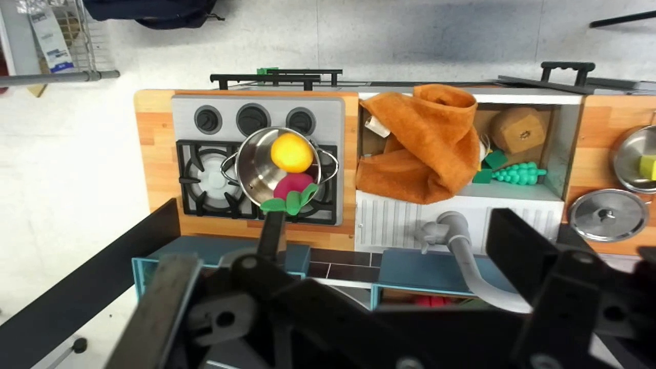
What distance is the yellow round toy @ x=292, y=153 from the camera at? (Unit: centimeters)
I'd estimate 53.3 centimetres.
What distance is the point at x=542, y=105 from the camera at? (Unit: centimeters)
I'd estimate 59.5 centimetres.
What distance is the pot @ x=256, y=166 from the camera at? (Unit: centimeters)
I'd estimate 58.6 centimetres.
What distance is the plushy @ x=292, y=185 from the camera at? (Unit: centimeters)
I'd estimate 54.9 centimetres.
What distance is the point at x=534, y=139 from the camera at? (Unit: centimeters)
I'd estimate 59.8 centimetres.
What distance is the point at x=422, y=190 from the camera at? (Unit: centimeters)
I'd estimate 58.1 centimetres.
What's the camera-distance offset of the point at x=49, y=33 beyond the point at x=334, y=269? (Unit: centimeters)
By about 54.6 centimetres.
